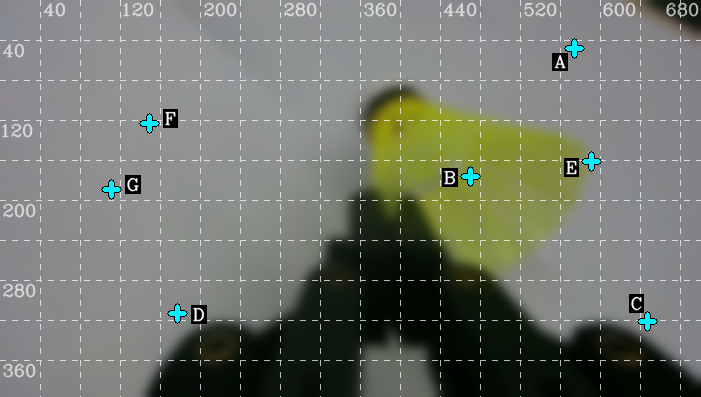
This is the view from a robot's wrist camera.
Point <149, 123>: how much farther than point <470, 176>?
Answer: around 2.5 centimeters
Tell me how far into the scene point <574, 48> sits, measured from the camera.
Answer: around 24.7 centimeters
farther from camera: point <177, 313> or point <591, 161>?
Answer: point <591, 161>
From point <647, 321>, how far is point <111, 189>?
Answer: around 21.9 centimeters
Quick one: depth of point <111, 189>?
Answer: around 13.7 centimeters
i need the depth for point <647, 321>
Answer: around 14.5 centimeters
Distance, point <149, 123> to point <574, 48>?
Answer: around 26.9 centimeters
